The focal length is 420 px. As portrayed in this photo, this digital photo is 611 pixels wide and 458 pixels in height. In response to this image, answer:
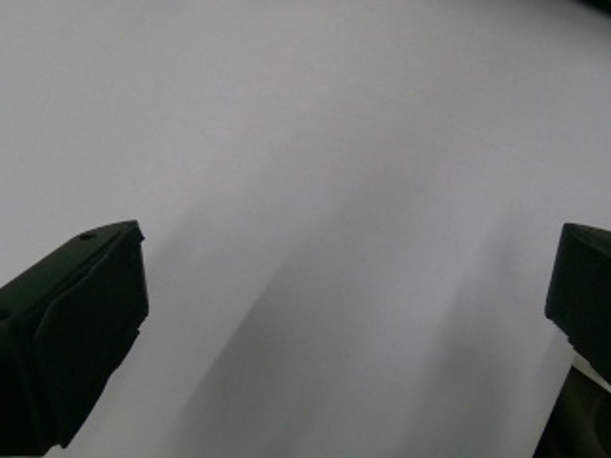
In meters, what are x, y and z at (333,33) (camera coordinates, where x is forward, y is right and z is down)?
(0.176, 0.012, -0.083)

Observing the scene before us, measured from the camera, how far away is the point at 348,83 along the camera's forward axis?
16.5 cm

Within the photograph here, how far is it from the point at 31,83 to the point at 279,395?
6.53 inches

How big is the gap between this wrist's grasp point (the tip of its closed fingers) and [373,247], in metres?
0.03

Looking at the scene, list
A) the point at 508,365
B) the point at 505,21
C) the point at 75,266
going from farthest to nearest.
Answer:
1. the point at 505,21
2. the point at 508,365
3. the point at 75,266

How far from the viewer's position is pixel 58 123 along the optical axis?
0.17 meters

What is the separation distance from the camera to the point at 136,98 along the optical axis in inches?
6.72

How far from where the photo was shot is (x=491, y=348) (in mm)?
121

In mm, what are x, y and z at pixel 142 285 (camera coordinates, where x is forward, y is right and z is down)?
(92, -36, 12)

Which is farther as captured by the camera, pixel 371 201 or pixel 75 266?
pixel 371 201

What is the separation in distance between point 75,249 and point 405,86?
132 millimetres

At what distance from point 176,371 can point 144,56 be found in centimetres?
13.2

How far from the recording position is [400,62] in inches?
6.58

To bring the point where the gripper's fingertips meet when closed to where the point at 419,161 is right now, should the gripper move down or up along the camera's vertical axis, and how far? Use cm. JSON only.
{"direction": "up", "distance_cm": 3.2}

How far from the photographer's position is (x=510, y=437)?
114 mm

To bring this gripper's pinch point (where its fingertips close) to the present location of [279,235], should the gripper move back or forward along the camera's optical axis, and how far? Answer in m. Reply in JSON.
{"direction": "forward", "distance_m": 0.028}

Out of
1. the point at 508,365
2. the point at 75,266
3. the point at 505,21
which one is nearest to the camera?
the point at 75,266

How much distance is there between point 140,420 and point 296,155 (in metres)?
0.10

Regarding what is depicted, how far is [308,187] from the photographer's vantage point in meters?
0.15

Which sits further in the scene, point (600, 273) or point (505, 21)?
point (505, 21)

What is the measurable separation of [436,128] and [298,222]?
63mm

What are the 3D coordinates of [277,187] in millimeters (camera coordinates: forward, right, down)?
(149, -10, -15)

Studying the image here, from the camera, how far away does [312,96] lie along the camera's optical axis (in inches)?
6.46

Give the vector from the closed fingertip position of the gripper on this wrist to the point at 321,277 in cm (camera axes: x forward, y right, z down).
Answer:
(2.0, -0.7, 0.8)

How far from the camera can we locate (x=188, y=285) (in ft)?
0.45

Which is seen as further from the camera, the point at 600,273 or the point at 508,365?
the point at 508,365
